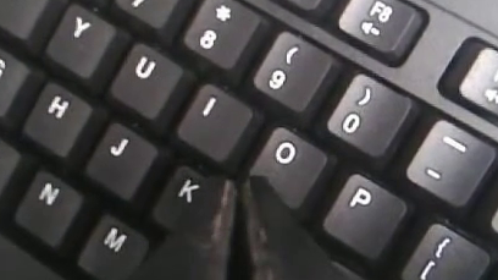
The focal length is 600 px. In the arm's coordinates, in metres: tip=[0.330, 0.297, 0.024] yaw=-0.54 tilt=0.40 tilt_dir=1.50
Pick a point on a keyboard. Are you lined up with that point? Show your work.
Keyboard: at (101, 14)
Spot straight below the gripper: (247, 235)
Gap right in the picture ≈ -0.038 m
Gap up in the picture ≈ 0.050 m
Picture right, in the arm's axes = (cos(yaw), sin(yaw)) = (cos(-0.54), sin(-0.54)) = (0.858, -0.514)
Picture up, in the arm's axes = (-sin(yaw), cos(yaw)) = (0.514, 0.858)
Move = gap right * picture right + gap up * picture up = -0.038 * (0.858, -0.514) + 0.050 * (0.514, 0.858) = (-0.007, 0.062) m
Goal = tip + move = (0.330, 0.297) + (-0.007, 0.062) = (0.323, 0.359) m
Distance to move = sqrt((-0.007)^2 + 0.062^2) = 0.062 m
Lined up (within 0.02 m)? 0.062 >= 0.02, so no
